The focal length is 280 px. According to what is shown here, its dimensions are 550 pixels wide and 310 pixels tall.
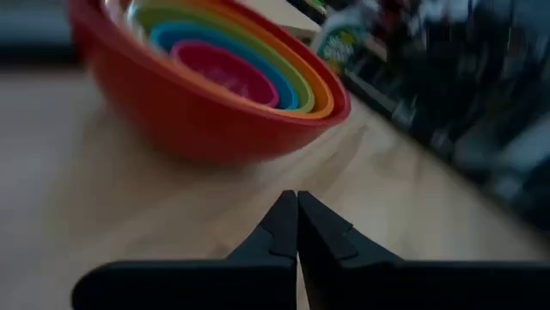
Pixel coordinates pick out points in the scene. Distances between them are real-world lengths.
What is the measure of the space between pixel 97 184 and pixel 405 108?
710 millimetres

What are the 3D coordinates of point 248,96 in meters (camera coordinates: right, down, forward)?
(-0.033, -0.070, 0.319)

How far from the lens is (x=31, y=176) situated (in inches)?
7.18

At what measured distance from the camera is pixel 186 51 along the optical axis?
29.3 centimetres

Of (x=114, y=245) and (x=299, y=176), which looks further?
(x=299, y=176)

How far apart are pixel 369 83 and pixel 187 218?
661 millimetres

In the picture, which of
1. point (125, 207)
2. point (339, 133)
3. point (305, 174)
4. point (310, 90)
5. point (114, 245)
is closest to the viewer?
point (114, 245)

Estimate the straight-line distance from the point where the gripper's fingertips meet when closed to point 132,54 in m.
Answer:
0.125

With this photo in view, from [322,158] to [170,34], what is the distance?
0.256 meters

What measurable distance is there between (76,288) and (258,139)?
16.5 centimetres

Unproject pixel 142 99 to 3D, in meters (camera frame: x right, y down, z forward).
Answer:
(-0.085, -0.037, 0.174)

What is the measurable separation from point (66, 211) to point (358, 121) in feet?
1.863

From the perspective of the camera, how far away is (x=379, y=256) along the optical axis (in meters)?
0.060

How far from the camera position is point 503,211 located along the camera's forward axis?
65.7cm

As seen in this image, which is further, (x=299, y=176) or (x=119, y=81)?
(x=299, y=176)

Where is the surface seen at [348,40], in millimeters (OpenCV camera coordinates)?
(162, -266, 630)

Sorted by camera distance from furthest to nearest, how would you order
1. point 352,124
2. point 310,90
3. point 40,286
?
point 352,124
point 310,90
point 40,286

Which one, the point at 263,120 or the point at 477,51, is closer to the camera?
the point at 263,120

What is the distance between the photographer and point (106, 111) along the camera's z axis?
0.258 metres

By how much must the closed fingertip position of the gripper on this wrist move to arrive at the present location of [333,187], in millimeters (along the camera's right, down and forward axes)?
(66, 20, 265)

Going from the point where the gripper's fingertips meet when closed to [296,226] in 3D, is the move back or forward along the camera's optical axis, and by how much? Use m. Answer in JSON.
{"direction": "back", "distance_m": 0.033}

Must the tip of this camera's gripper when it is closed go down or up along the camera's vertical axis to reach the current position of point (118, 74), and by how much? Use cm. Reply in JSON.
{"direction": "up", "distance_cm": 6.9}

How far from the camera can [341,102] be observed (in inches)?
11.20

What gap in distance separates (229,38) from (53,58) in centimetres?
18.3

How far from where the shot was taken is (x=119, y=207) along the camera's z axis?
0.200 m

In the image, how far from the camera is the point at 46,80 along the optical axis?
0.247 meters

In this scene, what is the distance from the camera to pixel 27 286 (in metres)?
0.143
